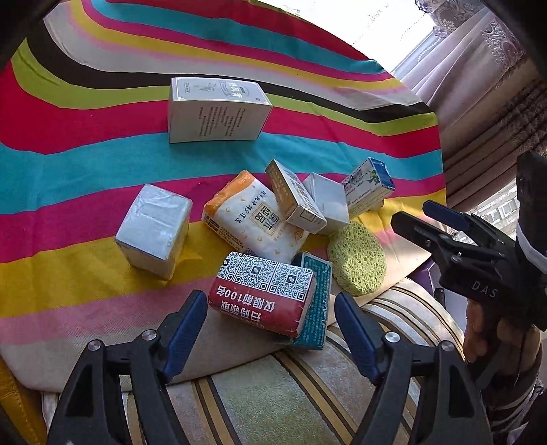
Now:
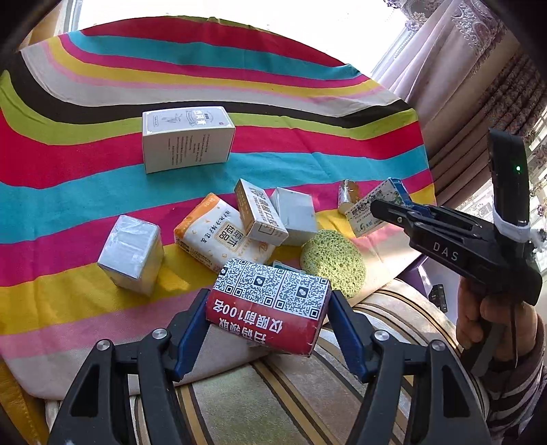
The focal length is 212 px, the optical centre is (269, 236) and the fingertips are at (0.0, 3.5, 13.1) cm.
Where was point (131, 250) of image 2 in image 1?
[158, 226]
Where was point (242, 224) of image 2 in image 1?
[278, 207]
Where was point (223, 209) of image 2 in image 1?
[258, 189]
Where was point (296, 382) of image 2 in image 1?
[323, 376]
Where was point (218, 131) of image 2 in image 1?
[255, 107]
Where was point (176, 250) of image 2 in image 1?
[201, 229]
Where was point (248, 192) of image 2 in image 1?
[285, 174]
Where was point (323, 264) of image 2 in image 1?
[350, 256]
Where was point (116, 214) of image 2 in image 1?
[136, 184]
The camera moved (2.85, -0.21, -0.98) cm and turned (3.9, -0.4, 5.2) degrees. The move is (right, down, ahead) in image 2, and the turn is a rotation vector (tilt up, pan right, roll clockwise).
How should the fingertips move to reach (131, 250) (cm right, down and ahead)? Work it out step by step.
Match in image 1: (158, 226)
Lens distortion: too large to triangulate
Depth ≈ 11.3 cm
Right of the camera ≈ -8.8 cm
Down from the camera ≈ 0.9 cm
Offset = (right, down, depth) − fingertips = (-8.8, 0.9, 11.3) − (0.0, 3.5, 13.1) = (-8.8, -2.6, -1.8) cm
Between the fingers? no
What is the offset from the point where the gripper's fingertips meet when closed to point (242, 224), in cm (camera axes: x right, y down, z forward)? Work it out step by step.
Match in image 1: (278, 207)
Lens distortion: small
With the camera's turn undone = (278, 207) rotated by (-3.9, 0.4, -5.2) degrees = (277, 221)
Parallax in x = 277 − 242 = 35 px
Pixels from centre = 277 − 269 = 8 px
Depth = (focal length × move right − pixels from centre × move ahead) ÷ parallax = (212 × 2.85 − 8 × (-0.98)) ÷ 35 = (604.2 − (-7.84)) ÷ 35 = 612.04 ÷ 35 = 17.5 cm
Right of the camera = (x − centre x) × depth ÷ focal length = (242 − 269) × 17.5 ÷ 212 = -2.2 cm
Down from the camera = (y − centre y) × depth ÷ focal length = (224 − 236) × 17.5 ÷ 212 = -1.0 cm
Offset = (right, down, depth) − fingertips = (-2.2, -1.0, 17.5) − (0.0, 3.5, 13.1) = (-2.2, -4.5, 4.4) cm
Between the fingers? no
